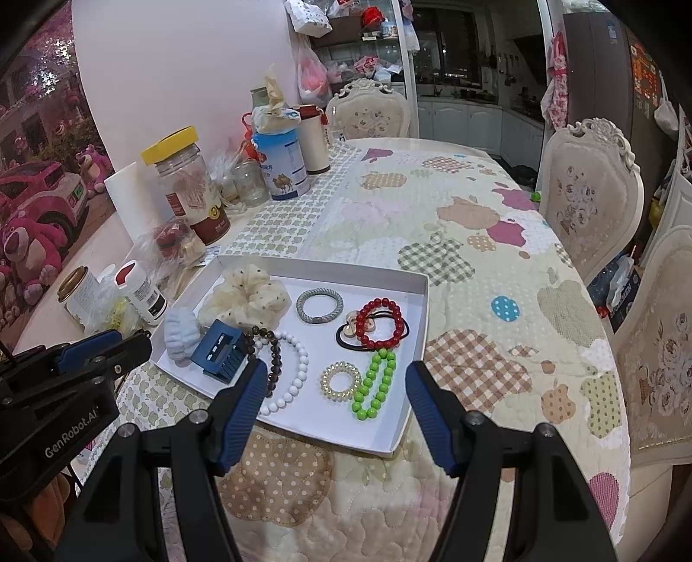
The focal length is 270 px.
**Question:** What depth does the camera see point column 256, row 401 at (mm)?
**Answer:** Maybe 104 mm.

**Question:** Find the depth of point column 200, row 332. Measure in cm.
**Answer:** Somewhere near 33.2 cm.

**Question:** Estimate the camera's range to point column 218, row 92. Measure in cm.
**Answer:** The depth is 59.3 cm.

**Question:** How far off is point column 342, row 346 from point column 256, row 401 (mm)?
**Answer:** They're about 191 mm apart.

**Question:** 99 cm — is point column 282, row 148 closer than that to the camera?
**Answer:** yes

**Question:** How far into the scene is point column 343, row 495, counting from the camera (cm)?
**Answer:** I'd estimate 18.5 cm.

